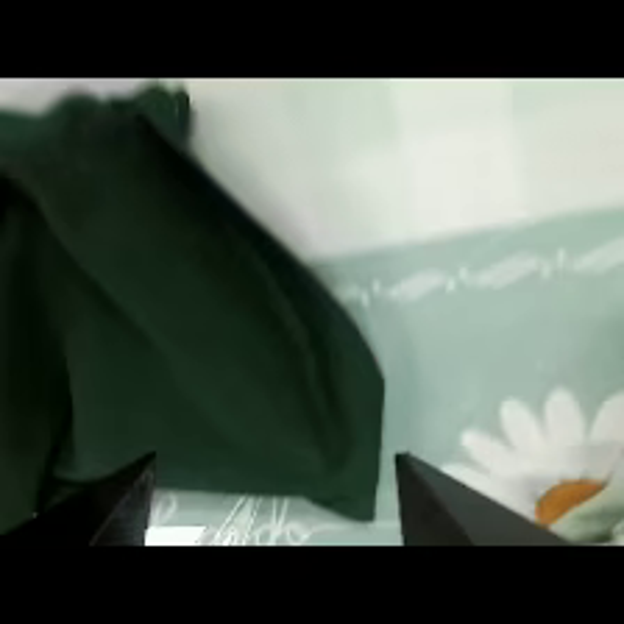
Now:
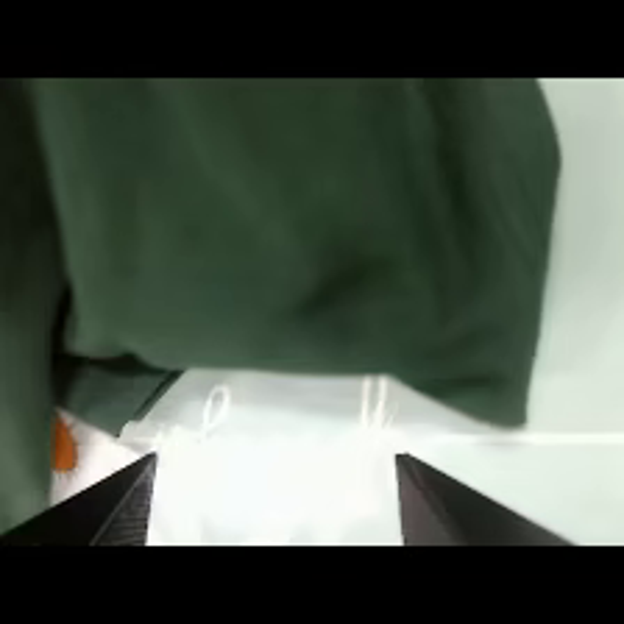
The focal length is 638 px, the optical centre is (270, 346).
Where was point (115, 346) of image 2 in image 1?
[96, 471]
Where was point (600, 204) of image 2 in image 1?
[415, 397]
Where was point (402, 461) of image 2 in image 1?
on the gripper
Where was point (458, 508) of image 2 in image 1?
on the gripper
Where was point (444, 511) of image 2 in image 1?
on the gripper
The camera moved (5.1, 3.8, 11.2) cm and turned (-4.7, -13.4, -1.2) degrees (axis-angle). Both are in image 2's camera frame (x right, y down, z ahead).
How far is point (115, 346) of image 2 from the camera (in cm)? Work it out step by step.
Same point in image 1: (96, 471)
Lens distortion: small
With the camera's turn undone = (96, 471) rotated by (4.7, 13.4, 1.2) degrees = (249, 412)
Parallax in x = 249 - 115 = 134 px
Pixels from centre = 249 - 270 = -21 px
Depth = (focal length · move right - pixels from centre · move ahead) / parallax = (638 · 5.1 - (-21) · 11.2) / 134 = (3253.8 - (-235.2)) / 134 = 3489 / 134 = 26.0 cm
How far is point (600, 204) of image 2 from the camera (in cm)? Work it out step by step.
Same point in image 1: (415, 397)
Lens distortion: small
With the camera's turn undone = (415, 397) rotated by (4.7, 13.4, 1.2) degrees = (583, 351)
Parallax in y = 351 - 204 = 147 px
Pixels from centre = 351 - 346 = 5 px
Depth = (focal length · move down - pixels from centre · move ahead) / parallax = (638 · 3.8 - 5 · 11.2) / 147 = (2424.4 - 56) / 147 = 2368.4 / 147 = 16.1 cm
